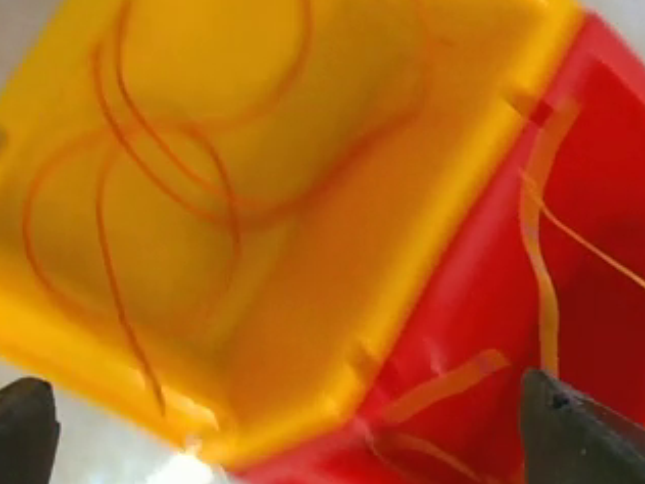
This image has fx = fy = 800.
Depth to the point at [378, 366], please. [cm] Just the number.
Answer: 22.6
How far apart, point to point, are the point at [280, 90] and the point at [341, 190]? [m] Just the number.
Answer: 0.042
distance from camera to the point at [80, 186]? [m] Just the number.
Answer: 0.258
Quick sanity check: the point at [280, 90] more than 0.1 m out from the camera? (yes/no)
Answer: yes
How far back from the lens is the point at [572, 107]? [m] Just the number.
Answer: 0.241
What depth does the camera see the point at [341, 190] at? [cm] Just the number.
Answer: 27.6
